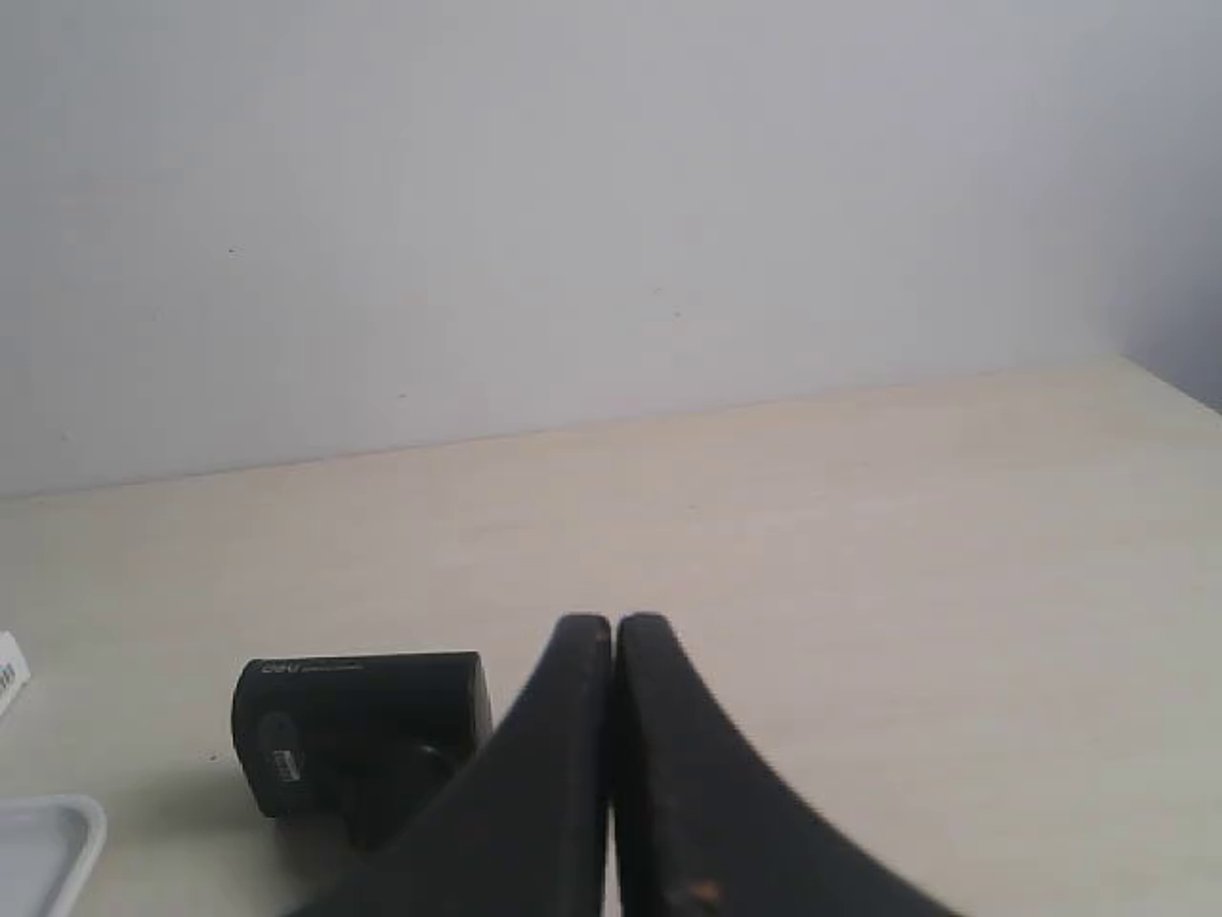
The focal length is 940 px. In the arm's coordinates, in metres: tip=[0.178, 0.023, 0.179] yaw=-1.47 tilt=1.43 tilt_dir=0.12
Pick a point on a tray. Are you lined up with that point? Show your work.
Tray: at (42, 851)
Where the gripper would land, going straight down: below the picture
Gap right in the picture ≈ -0.255 m
Gap up in the picture ≈ 0.163 m
Picture right, in the arm's axes = (cos(yaw), sin(yaw)) = (cos(-1.47), sin(-1.47)) = (0.101, -0.995)
Picture up, in the arm's axes = (-sin(yaw), cos(yaw)) = (0.995, 0.101)
Move = gap right * picture right + gap up * picture up = -0.255 * (0.101, -0.995) + 0.163 * (0.995, 0.101) = (0.136, 0.270) m
Target = tip + move = (0.178, 0.023) + (0.136, 0.270) = (0.314, 0.293) m
Distance to move = sqrt(0.136^2 + 0.270^2) = 0.302 m
Lined up (within 0.02 m)? 0.302 >= 0.02, so no
